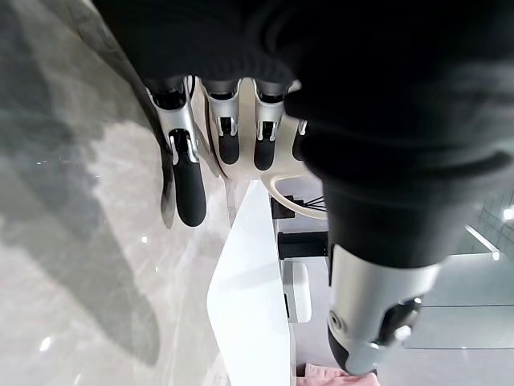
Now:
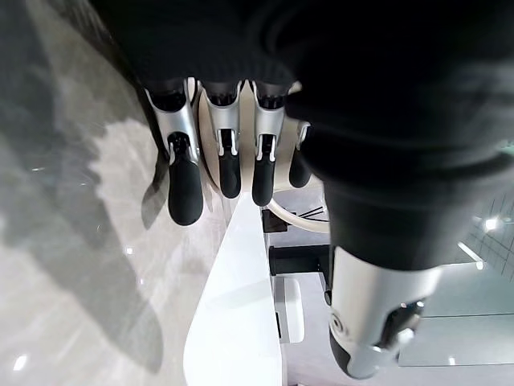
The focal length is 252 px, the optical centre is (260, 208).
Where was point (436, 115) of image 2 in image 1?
on the gripper
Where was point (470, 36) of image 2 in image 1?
on the gripper
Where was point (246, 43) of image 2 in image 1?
on the gripper
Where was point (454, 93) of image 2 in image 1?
on the gripper
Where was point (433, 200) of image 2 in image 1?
on the gripper
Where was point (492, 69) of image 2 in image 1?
on the gripper
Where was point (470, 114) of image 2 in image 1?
on the gripper
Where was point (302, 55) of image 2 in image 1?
on the gripper
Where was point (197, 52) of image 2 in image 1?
on the gripper
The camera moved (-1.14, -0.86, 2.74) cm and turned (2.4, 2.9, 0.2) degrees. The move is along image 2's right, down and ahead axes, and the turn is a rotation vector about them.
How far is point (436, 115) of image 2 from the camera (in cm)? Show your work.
Match in image 1: it moves with the camera, so can't triangulate
Estimated depth ≈ 5.0 cm
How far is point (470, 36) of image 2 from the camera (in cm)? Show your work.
Match in image 1: it moves with the camera, so can't triangulate
Estimated depth ≈ 4.2 cm
